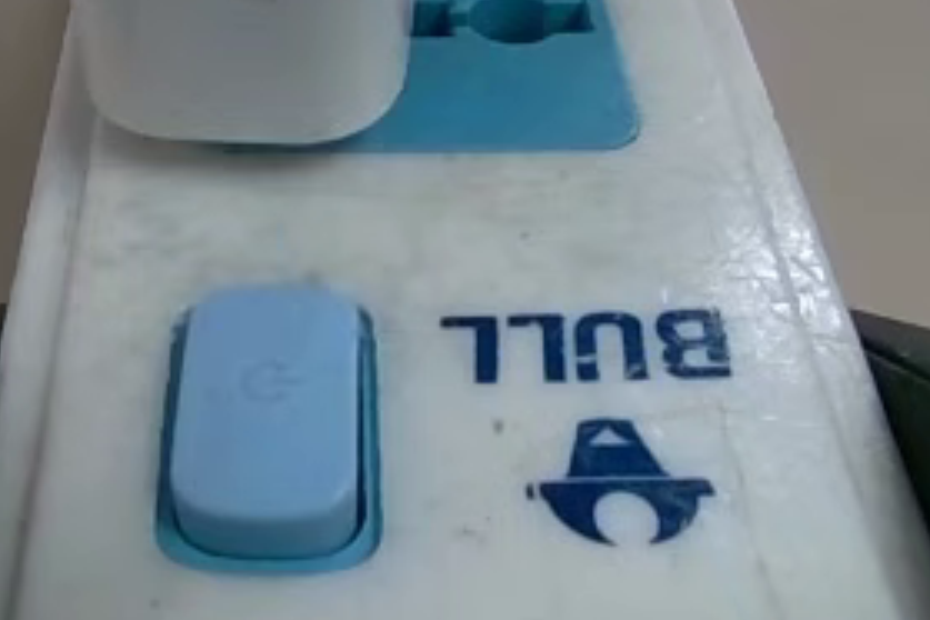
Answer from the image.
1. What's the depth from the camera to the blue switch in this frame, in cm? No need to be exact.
8
